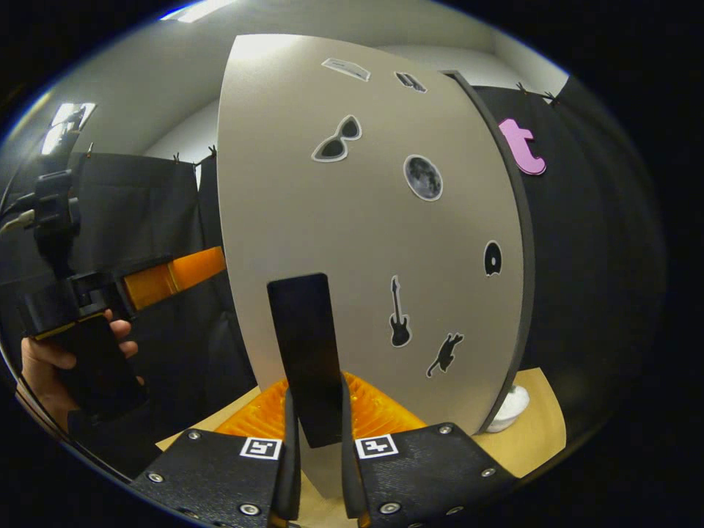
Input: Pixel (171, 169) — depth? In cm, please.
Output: around 78.6 cm
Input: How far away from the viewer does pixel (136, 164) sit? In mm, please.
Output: around 708 mm
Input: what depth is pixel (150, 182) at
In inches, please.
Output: around 30.6 in
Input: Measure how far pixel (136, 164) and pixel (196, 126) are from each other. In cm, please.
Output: around 67.7 cm
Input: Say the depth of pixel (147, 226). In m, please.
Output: around 0.773 m
